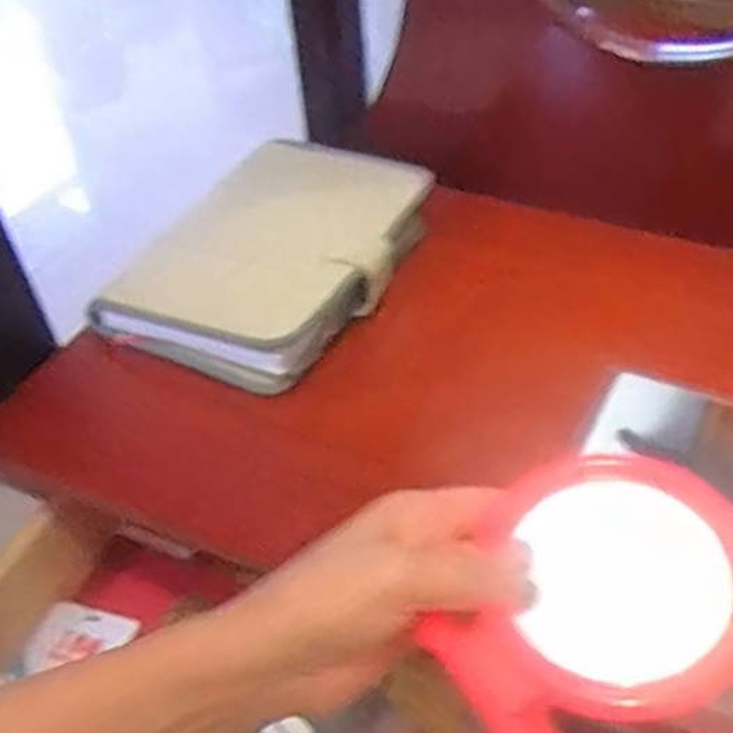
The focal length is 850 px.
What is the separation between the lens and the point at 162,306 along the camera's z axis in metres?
0.611

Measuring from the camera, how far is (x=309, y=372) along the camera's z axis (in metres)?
0.581

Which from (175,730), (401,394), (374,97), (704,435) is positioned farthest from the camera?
(374,97)

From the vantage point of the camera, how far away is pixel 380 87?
689mm

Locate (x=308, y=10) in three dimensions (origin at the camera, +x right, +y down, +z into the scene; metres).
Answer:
(-0.046, -0.286, 0.708)

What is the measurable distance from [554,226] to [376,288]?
134 mm

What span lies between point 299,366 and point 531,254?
0.598 ft

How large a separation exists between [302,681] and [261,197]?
0.408m

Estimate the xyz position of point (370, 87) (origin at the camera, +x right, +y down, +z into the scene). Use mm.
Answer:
(4, -222, 696)

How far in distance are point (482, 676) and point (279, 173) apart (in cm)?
44.3

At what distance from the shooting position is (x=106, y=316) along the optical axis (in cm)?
57.5

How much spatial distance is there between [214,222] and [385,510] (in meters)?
0.358

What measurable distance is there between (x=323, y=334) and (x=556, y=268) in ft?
0.567

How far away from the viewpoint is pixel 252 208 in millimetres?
631

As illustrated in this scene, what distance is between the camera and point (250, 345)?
0.544 metres

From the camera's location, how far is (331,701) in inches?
12.42

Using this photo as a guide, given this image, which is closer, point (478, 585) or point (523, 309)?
point (478, 585)

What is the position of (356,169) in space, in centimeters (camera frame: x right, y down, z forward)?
(-0.7, -14.9, 66.1)

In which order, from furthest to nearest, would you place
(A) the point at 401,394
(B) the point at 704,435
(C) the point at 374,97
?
1. (C) the point at 374,97
2. (A) the point at 401,394
3. (B) the point at 704,435

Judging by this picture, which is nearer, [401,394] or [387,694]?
[387,694]

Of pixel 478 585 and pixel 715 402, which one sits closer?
pixel 478 585

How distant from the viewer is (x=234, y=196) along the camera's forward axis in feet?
2.068

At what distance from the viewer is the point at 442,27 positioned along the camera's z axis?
662 millimetres
